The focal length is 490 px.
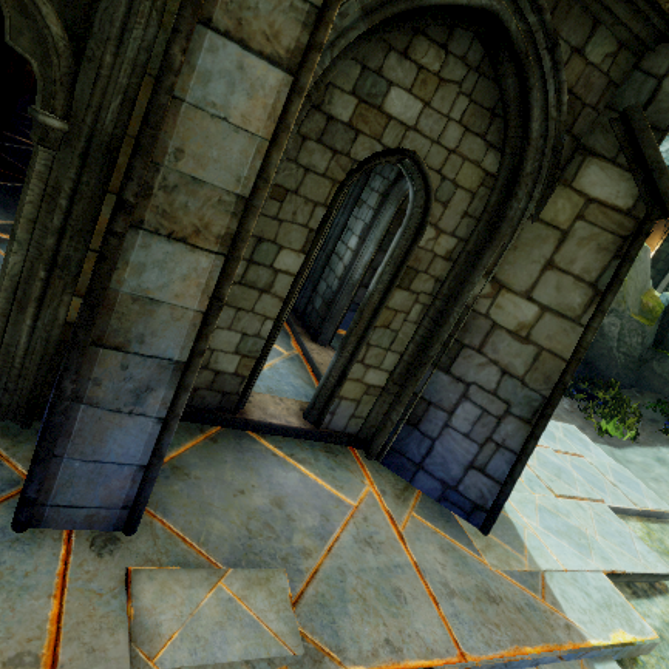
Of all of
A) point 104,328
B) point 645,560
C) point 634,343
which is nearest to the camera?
point 104,328

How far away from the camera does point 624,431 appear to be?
440 inches

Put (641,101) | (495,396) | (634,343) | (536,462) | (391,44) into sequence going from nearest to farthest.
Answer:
1. (391,44)
2. (641,101)
3. (495,396)
4. (536,462)
5. (634,343)

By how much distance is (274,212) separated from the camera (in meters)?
3.95

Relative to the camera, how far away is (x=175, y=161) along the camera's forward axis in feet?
8.41

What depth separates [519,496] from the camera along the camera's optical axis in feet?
20.8

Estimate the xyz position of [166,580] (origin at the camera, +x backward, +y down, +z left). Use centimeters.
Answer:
(-317, 152, 105)

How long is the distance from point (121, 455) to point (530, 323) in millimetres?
3671

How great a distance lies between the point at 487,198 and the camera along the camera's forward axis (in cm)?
458

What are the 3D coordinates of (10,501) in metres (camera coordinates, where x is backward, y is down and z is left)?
(-3.19, 1.05, 2.05)

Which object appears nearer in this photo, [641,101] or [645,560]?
[641,101]

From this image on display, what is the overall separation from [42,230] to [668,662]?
22.7ft

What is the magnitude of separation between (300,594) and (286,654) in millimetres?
453

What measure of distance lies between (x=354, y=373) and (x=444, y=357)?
3.05ft

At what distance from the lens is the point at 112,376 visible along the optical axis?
2.91 m

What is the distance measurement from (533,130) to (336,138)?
1.73 meters

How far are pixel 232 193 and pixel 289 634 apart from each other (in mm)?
2774

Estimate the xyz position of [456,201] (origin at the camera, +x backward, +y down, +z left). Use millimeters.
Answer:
(-4483, -1230, -1121)

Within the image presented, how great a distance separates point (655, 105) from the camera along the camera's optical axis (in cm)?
403

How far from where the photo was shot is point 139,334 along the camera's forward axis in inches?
113

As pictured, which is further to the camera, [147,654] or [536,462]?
[536,462]

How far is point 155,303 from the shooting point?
2.83 meters

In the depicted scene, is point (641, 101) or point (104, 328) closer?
point (104, 328)
